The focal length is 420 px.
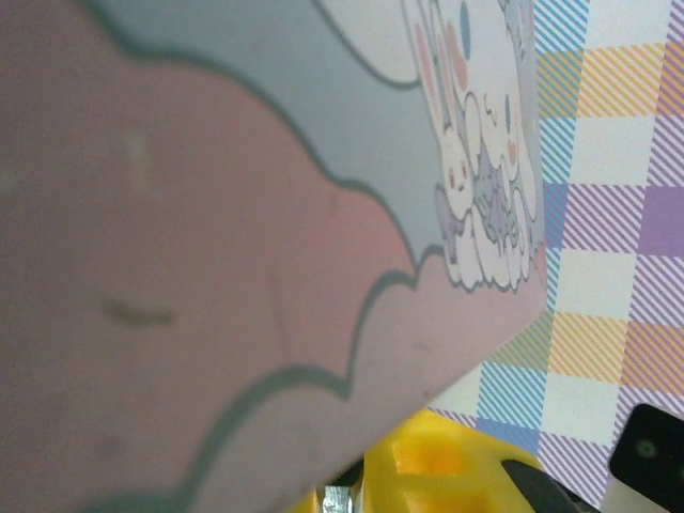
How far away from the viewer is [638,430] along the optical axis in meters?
0.205

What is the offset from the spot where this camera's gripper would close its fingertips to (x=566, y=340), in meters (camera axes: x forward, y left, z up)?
(0.484, -0.319, -0.079)

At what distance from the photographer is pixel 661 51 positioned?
518 mm

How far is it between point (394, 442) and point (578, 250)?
0.591 meters

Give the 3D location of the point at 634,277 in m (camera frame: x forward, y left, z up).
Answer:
(0.542, -0.389, -0.025)

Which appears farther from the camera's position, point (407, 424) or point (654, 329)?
point (654, 329)

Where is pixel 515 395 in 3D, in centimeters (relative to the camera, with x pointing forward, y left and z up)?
(60.7, -26.1, -20.1)

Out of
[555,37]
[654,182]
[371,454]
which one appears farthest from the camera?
[555,37]

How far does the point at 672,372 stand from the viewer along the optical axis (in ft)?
1.743

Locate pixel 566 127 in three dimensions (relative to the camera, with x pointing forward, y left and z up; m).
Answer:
(0.563, -0.313, 0.176)

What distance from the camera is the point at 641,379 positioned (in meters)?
0.545

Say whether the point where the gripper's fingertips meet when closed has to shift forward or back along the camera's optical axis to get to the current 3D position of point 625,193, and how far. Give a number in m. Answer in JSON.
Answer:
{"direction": "forward", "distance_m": 0.448}

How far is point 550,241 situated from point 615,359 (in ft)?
0.584

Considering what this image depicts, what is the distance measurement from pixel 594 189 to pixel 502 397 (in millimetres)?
318

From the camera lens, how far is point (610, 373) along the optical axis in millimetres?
558

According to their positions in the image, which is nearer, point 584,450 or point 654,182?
point 654,182

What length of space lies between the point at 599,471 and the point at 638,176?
40.1 cm

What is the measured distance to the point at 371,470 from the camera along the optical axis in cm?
6.2

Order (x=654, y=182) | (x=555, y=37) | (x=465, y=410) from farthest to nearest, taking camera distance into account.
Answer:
(x=465, y=410)
(x=555, y=37)
(x=654, y=182)

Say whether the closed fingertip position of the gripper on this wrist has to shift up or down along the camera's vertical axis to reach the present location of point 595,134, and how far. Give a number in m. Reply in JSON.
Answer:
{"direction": "up", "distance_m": 0.199}

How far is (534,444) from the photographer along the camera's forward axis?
1.970 feet

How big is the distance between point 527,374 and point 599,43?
457mm

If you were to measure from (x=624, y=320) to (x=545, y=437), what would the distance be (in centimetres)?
19.8

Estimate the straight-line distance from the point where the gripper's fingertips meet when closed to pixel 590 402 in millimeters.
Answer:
613

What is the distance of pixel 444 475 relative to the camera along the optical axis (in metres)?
0.060

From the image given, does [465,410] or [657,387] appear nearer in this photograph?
[657,387]

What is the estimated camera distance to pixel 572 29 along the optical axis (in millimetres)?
553
